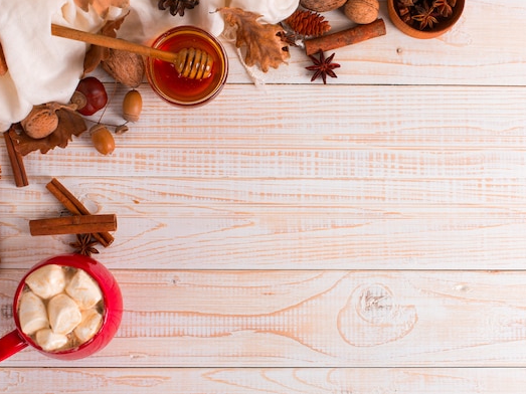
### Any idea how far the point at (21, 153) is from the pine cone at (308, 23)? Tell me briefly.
Around 29.6 cm, point to point.

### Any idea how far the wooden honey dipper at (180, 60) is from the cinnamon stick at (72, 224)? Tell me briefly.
Around 18.4 cm, point to point.

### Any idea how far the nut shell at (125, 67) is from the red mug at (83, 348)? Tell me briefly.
Around 25.7 cm, point to point.

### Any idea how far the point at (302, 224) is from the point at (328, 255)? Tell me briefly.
Around 3.9 cm, point to point.

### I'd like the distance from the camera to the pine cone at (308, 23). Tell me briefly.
91.0 cm from the camera.

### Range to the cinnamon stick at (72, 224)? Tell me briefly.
The camera is 89.8 cm from the cinnamon stick at (72, 224).

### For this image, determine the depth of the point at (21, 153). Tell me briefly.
It's 90.3 cm away.

